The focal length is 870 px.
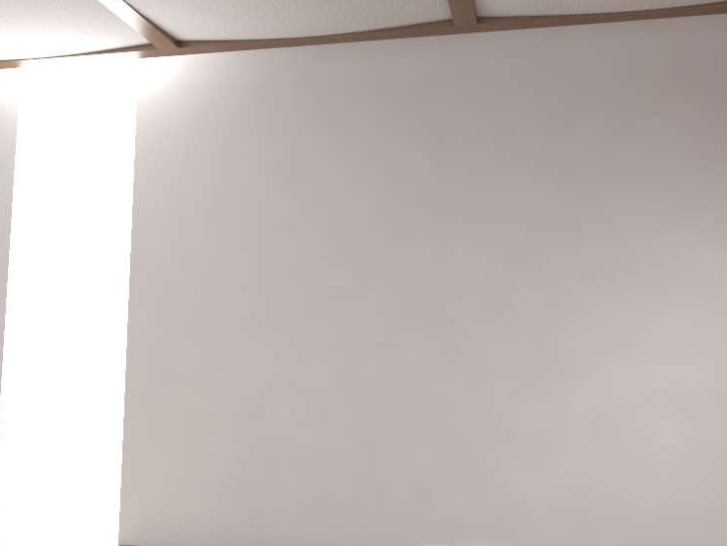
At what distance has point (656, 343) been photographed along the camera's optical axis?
12.9ft

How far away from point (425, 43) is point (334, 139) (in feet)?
2.11

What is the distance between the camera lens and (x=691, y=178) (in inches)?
156

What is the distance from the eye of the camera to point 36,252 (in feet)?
15.9

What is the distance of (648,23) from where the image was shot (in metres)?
4.05

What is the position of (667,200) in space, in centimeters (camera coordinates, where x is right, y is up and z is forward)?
(135, 32, 396)

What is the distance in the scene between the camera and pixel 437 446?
406 cm

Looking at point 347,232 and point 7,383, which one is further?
point 7,383

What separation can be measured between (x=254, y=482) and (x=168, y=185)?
1541 mm

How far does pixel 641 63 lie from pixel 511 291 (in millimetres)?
1204

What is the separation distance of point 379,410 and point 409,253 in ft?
2.45

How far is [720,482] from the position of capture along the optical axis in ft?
12.5

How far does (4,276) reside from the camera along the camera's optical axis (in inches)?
180

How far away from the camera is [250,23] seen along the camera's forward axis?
371cm

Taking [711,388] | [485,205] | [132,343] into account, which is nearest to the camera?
[711,388]

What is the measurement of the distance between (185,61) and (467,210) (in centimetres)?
167

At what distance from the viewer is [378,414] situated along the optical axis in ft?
13.5

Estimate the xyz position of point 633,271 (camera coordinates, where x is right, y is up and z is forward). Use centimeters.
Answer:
(120, 1, 396)

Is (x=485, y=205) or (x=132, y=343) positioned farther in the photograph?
(x=132, y=343)

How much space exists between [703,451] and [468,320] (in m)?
1.13

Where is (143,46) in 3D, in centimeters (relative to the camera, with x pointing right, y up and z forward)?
(-105, 108, 410)

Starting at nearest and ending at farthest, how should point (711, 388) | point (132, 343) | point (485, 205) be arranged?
1. point (711, 388)
2. point (485, 205)
3. point (132, 343)

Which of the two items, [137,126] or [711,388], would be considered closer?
[711,388]
